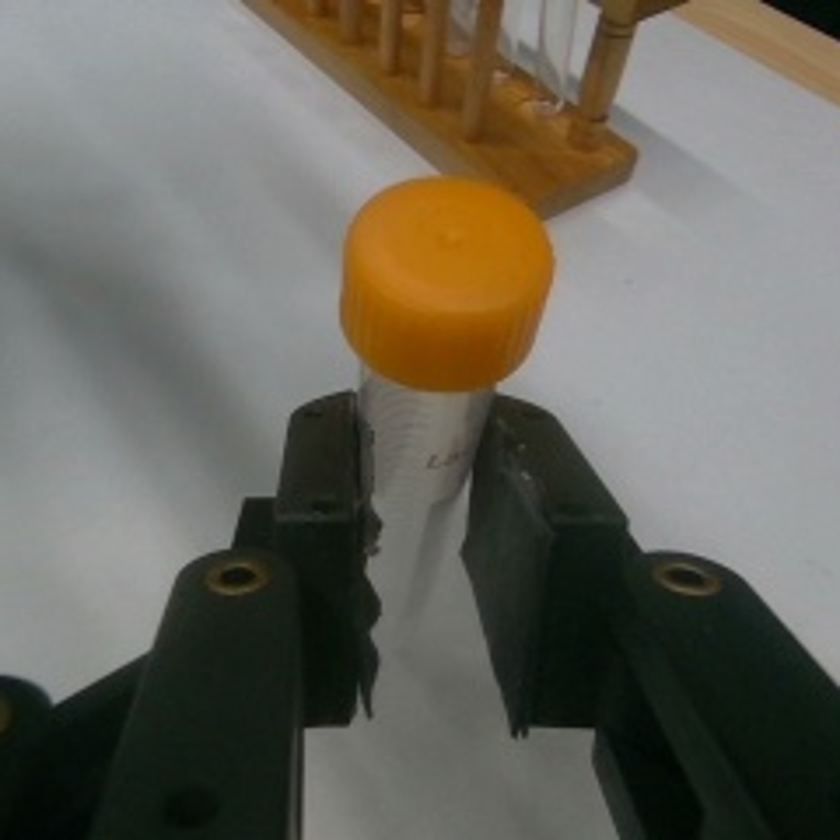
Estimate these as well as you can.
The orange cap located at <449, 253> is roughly 1.6 centimetres across.
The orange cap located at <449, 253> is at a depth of 6.1 centimetres.
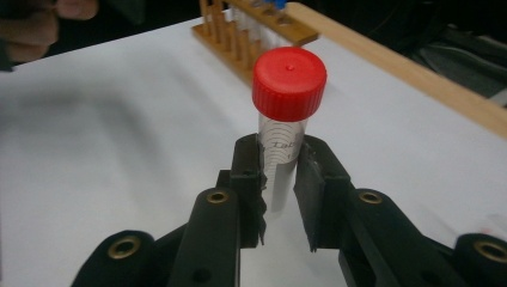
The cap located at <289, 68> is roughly 1.7 centimetres across.
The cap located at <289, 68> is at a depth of 6.3 centimetres.
